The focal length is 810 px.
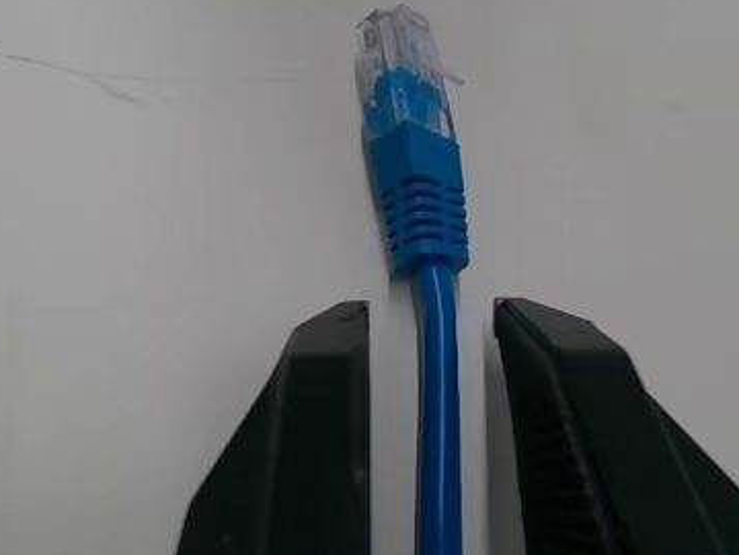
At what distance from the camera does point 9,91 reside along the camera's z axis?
10.7 cm

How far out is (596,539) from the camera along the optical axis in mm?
65

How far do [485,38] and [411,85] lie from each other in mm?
25

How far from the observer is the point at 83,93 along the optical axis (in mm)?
110

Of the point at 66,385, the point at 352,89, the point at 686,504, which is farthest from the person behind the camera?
the point at 352,89

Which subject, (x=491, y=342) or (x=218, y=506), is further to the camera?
(x=491, y=342)

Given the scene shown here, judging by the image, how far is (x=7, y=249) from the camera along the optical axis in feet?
0.324

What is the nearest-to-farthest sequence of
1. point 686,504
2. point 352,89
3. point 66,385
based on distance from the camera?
point 686,504 < point 66,385 < point 352,89

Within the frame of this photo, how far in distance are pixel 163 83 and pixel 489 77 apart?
0.050 m

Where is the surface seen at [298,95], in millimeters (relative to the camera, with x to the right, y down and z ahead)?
(-10, -26, 117)

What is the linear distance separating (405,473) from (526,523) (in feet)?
0.057

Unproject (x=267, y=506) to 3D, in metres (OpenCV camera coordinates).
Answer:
(-0.008, 0.018, 0.065)

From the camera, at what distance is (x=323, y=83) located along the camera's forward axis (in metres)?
0.119

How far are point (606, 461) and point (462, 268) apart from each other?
4.3 centimetres

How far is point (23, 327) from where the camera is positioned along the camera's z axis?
9.6cm

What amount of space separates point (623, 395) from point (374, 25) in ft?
0.241

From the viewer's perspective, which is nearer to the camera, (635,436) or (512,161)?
(635,436)

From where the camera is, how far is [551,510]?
75 mm

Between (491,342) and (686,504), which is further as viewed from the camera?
(491,342)

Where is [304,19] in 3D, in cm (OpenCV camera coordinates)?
(-1.0, -3.9, 12.3)

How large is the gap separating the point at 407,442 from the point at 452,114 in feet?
0.171

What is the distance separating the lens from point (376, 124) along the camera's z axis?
4.45 inches

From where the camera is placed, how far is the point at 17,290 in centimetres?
9.7
